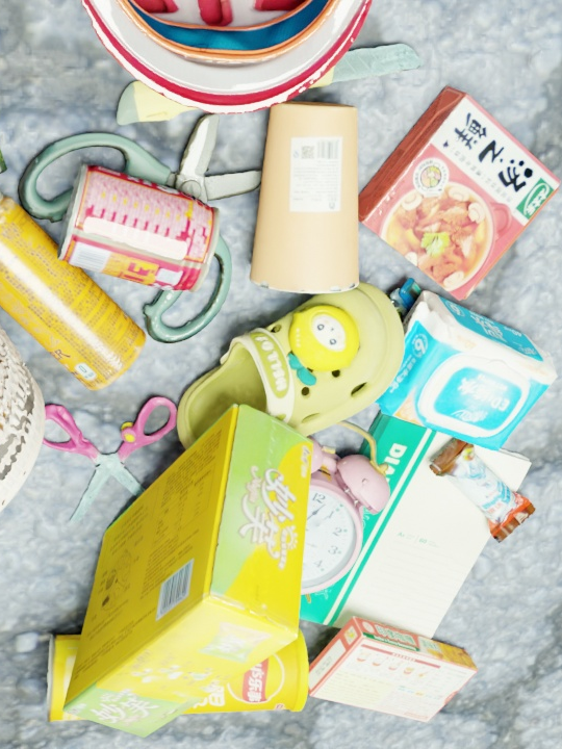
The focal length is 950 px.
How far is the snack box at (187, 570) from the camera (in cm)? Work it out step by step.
Opposite edges: (239, 404), (164, 725)
Real span ≈ 23.2 cm
Span in the image = √((239 − 164)² + (725 − 404)²) = 330 px
Distance from the camera = focal length × real span / span in the image = 950 × 23.2 / 330 = 66.8 cm
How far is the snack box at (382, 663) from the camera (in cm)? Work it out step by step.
Opposite edges: (319, 653), (462, 686)
Real span ≈ 13.1 cm
Span in the image = √((462 − 319)² + (686 − 653)²) = 147 px
Distance from the camera = focal length × real span / span in the image = 950 × 13.1 / 147 = 84.7 cm
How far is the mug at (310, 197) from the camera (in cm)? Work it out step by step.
Opposite edges: (305, 103), (305, 294)
Real span ≈ 13.2 cm
Span in the image = 294 − 103 = 191 px
Distance from the camera = focal length × real span / span in the image = 950 × 13.2 / 191 = 65.7 cm
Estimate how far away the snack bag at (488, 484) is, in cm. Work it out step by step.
Opposite edges: (444, 445), (518, 526)
Real span ≈ 9.2 cm
Span in the image = √((518 − 444)² + (526 − 445)²) = 110 px
Distance from the camera = focal length × real span / span in the image = 950 × 9.2 / 110 = 79.5 cm
